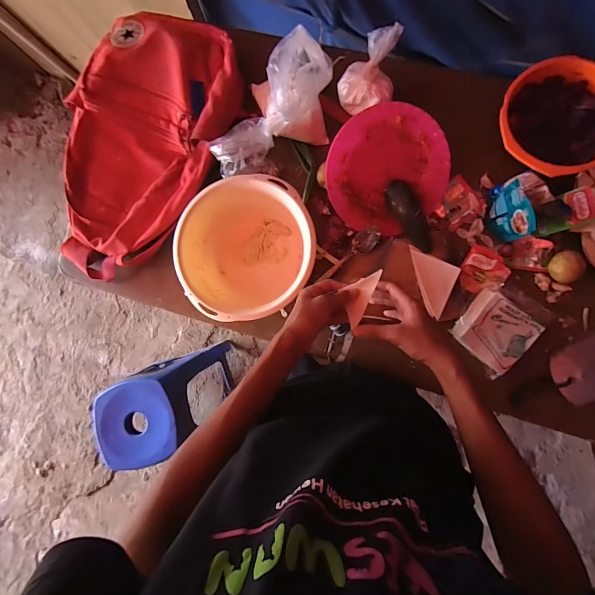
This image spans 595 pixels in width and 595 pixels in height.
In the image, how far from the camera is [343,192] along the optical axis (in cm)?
60.3

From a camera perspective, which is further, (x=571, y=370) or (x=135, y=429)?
(x=135, y=429)

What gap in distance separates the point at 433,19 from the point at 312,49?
1.445ft

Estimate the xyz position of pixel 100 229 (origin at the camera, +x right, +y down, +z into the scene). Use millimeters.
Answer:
(-404, -139, 678)

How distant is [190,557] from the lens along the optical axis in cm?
21.2

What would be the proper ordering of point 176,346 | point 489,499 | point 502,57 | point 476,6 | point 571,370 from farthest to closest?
point 176,346, point 502,57, point 476,6, point 571,370, point 489,499

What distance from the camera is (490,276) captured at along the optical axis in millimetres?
603

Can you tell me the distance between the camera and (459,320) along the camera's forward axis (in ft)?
1.96

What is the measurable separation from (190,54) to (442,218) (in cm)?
57.3

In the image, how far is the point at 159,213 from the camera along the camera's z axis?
0.65 meters

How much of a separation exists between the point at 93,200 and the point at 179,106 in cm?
26.1

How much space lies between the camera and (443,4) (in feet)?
2.43

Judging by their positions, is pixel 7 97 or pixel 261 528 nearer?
pixel 261 528

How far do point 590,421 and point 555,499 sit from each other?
1.07m

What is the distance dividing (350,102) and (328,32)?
1.426 ft

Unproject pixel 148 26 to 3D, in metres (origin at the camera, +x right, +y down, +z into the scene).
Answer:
(-0.290, -0.529, 0.644)

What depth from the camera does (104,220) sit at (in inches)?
27.27

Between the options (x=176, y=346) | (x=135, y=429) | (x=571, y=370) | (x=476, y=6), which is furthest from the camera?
(x=176, y=346)

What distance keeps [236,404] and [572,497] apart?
1614 millimetres

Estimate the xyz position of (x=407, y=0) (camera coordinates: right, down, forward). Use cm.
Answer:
(25.0, -67.7, 75.5)

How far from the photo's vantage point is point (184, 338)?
1463 millimetres

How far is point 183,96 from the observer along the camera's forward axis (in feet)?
2.08
